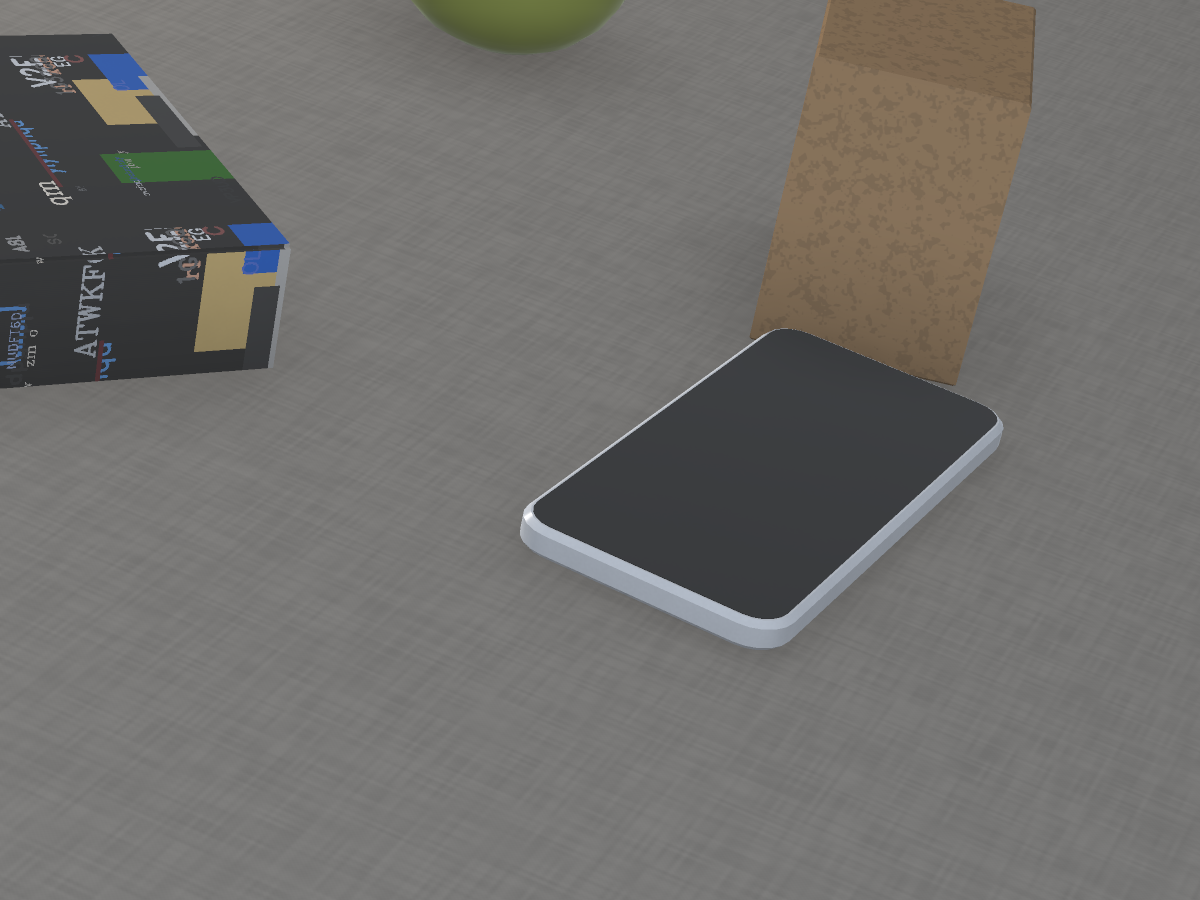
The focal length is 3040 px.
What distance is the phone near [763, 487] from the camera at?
About 73.5 cm

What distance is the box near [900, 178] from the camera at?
About 79.5 cm

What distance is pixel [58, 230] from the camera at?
About 72.7 cm

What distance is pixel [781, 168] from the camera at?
About 93.1 cm

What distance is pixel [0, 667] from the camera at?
About 62.5 cm

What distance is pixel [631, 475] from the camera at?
About 72.8 cm

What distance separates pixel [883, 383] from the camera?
About 79.6 cm

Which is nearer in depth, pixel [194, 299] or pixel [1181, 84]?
Pixel [194, 299]

